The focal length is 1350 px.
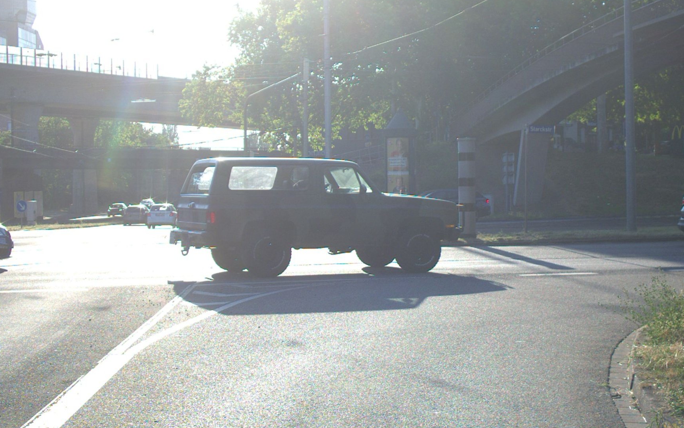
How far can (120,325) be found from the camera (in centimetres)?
1480

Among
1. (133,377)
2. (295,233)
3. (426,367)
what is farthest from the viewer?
(295,233)

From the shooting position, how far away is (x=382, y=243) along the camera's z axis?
22605 millimetres

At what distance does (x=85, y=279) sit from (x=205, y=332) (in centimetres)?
805

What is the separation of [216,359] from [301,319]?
3505mm

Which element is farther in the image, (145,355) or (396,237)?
(396,237)

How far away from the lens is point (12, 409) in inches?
364

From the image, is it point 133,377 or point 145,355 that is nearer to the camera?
point 133,377

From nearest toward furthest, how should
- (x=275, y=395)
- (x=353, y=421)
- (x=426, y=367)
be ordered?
(x=353, y=421) < (x=275, y=395) < (x=426, y=367)

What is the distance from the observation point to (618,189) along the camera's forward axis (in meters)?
73.7

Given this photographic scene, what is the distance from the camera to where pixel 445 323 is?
49.6 feet

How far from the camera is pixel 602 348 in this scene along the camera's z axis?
42.5 ft

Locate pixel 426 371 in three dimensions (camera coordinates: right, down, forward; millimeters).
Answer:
(694, 1290, 11196)

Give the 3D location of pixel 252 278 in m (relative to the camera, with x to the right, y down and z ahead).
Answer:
(-1.43, 1.02, 21.71)

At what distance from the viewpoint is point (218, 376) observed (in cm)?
1082

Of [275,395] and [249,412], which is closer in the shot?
[249,412]

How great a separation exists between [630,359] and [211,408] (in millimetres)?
4597

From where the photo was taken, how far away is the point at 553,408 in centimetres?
943

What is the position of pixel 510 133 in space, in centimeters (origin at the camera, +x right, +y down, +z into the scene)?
(951, -451, 7645)

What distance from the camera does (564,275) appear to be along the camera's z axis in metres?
22.7

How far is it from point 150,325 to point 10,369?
3556 millimetres

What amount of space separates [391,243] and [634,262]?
566 centimetres

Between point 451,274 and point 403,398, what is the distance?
1308cm
